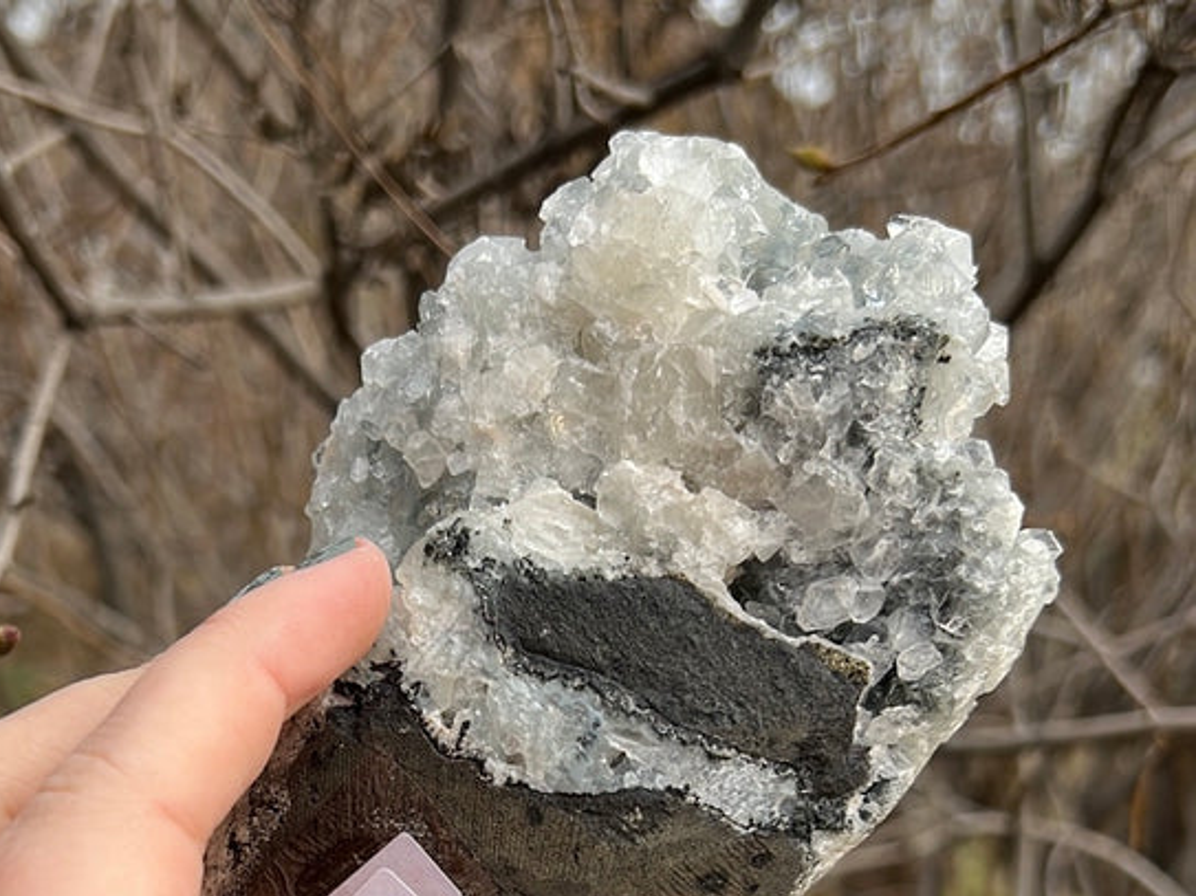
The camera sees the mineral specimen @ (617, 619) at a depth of 0.245 m.
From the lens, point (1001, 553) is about 0.247 m away.
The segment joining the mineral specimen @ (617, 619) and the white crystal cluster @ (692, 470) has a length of 0.022 m.
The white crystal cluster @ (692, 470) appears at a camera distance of 0.251 m.
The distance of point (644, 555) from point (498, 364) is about 0.031 m.
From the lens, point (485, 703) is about 0.248 m away.
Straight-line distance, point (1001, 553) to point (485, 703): 0.067 m.
